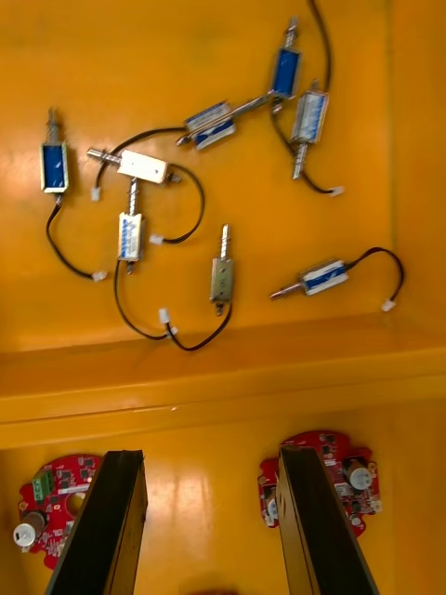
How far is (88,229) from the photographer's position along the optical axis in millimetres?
245

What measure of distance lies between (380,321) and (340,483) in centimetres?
13.0

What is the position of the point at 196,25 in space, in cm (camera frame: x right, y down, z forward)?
(-1.1, -16.6, 22.7)

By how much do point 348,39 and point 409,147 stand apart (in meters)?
0.08

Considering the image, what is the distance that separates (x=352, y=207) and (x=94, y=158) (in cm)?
17.4

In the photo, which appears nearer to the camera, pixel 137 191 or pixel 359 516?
pixel 137 191

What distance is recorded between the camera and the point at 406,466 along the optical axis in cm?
26.5

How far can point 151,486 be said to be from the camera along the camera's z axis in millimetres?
279

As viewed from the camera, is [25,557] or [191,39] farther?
[25,557]

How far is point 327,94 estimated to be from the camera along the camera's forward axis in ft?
0.72

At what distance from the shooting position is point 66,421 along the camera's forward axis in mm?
200

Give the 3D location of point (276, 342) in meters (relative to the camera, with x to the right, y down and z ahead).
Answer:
(0.040, 0.035, 0.234)

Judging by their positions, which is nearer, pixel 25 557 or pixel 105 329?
pixel 105 329

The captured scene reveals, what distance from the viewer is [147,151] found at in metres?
0.24

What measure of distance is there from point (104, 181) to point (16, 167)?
0.06 m

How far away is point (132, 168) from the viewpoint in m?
0.23

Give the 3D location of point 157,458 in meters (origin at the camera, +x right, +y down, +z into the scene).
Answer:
(-0.043, 0.129, 0.275)

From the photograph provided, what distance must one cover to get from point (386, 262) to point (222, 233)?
0.12m

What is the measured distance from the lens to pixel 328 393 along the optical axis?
0.20 metres

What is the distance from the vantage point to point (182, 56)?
0.754 feet

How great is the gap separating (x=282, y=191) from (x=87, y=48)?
15.3cm
